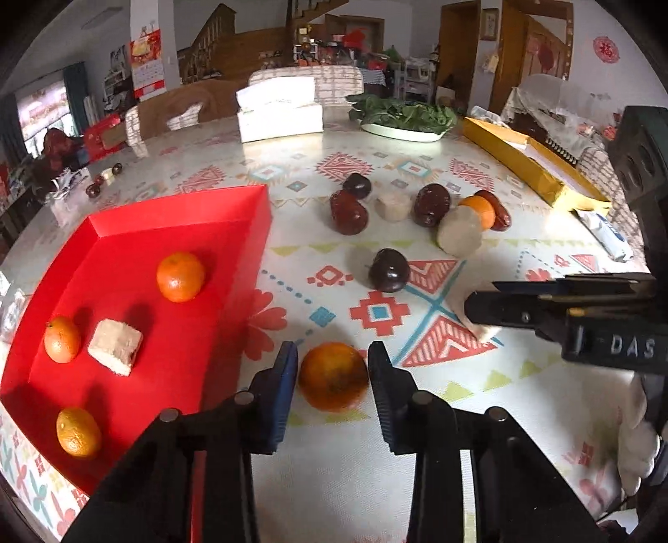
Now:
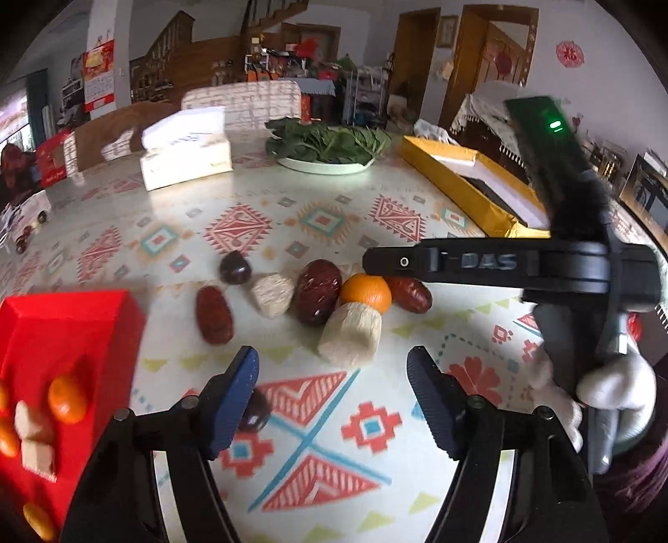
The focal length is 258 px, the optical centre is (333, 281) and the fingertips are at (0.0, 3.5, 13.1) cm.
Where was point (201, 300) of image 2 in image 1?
[338, 201]
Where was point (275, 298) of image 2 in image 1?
[399, 204]
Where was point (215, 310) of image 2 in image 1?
[355, 202]
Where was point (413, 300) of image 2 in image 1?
[501, 218]
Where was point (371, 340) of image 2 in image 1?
[479, 238]
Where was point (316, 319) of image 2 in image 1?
[431, 222]
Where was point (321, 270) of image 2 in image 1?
[433, 187]
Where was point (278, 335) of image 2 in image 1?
[400, 232]
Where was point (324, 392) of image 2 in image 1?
[443, 271]
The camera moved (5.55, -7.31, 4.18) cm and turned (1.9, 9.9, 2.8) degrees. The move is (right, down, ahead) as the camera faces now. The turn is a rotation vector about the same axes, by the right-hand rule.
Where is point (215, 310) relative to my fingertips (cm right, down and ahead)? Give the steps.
Match in image 1: (355, 202)
Lens distortion: small
Corrected for the turn = (355, 202) rotated by (-1.9, -9.9, -2.8) degrees = (307, 211)
Disparity in y = 211 − 310 = -99 px
Pixels from centre = 211 − 281 = -70 px
Depth = (focal length × move down − pixels from centre × move ahead) / disparity = (258 × (-7.31) − (-70) × 4.18) / (-99) = (-1885.98 − (-292.6)) / (-99) = -1593.38 / (-99) = 16.1 cm
Right of the camera ≈ -8.0 cm
Down from the camera ≈ 1.9 cm
From the fingertips = (right, down, depth) − fingertips = (-8.0, 1.9, 16.1) − (0.0, 3.5, 13.1) = (-8.0, -1.6, 3.0) cm
Would the fingertips close on that exact spot? no
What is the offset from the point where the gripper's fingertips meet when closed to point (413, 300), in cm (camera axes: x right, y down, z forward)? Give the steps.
Match in image 1: (501, 218)
Lens distortion: too large to triangulate
Estimated depth ≈ 18.8 cm
Right of the camera ≈ 6.1 cm
Down from the camera ≈ 1.4 cm
From the fingertips = (right, down, depth) − fingertips = (6.1, 1.4, 18.8) − (0.0, 3.5, 13.1) = (6.1, -2.1, 5.7) cm
Would the fingertips close on that exact spot? no
